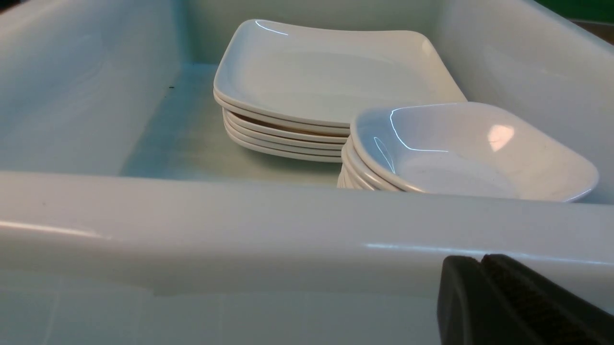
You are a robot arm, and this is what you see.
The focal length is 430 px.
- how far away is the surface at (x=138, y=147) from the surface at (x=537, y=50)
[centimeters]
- 36.2 centimeters
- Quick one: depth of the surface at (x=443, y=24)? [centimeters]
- 53.9 centimeters
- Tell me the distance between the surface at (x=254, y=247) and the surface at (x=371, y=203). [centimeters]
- 3.7 centimeters
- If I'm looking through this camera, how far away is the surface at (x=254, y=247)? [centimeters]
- 11.8 centimeters
